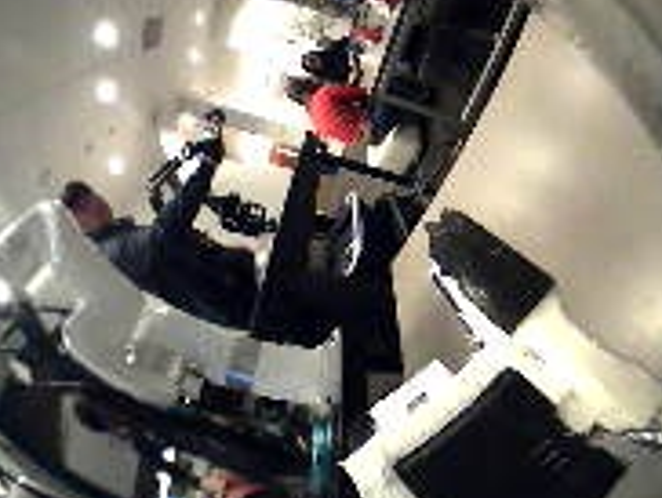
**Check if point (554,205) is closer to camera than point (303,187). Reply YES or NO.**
YES

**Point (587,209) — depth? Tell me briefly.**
It's roughly 0.15 m from the lens.

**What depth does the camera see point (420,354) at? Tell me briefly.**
About 0.33 m.

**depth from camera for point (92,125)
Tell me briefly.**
I'd estimate 3.04 m.

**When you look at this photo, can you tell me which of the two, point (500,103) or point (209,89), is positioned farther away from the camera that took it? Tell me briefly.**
point (209,89)

